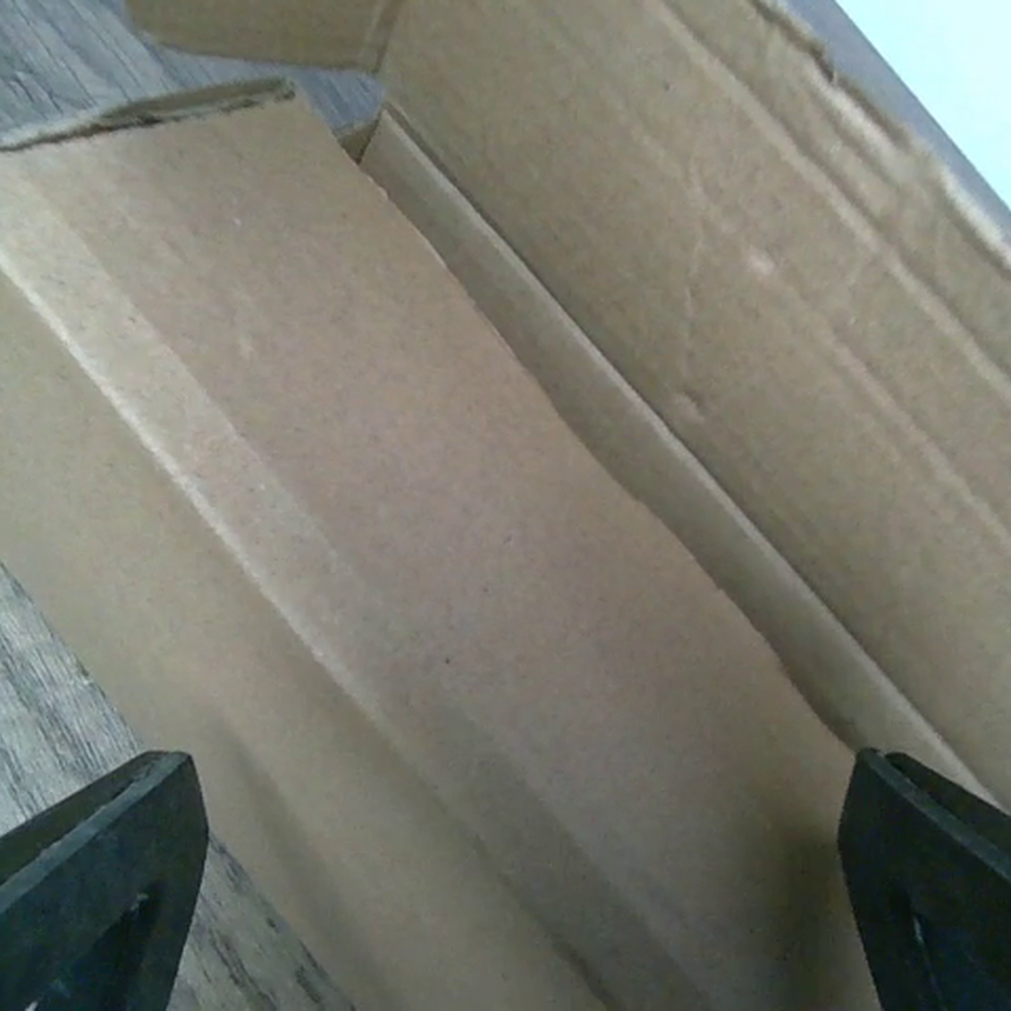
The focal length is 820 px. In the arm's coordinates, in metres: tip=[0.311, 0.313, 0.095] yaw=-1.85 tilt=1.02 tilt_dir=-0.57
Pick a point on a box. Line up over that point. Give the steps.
Box: pixel (521, 584)
Going straight down, the gripper lands at: (523, 802)
Offset right in the image ≈ -0.005 m
Offset up in the image ≈ 0.022 m
Image right, in the arm's axes = (cos(yaw), sin(yaw)) = (cos(-1.85), sin(-1.85)) = (-0.276, -0.961)
Image up, in the arm's axes = (-sin(yaw), cos(yaw)) = (0.961, -0.276)
Move = offset right × image right + offset up × image up = -0.005 × (-0.276, -0.961) + 0.022 × (0.961, -0.276) = (0.023, -0.001) m
Target = tip + move = (0.311, 0.313) + (0.023, -0.001) = (0.334, 0.312) m
Distance to move = √(0.023² + (-0.001)²) = 0.023 m
Lined up before moving (within 0.02 m)? 0.023 ≥ 0.02, so no
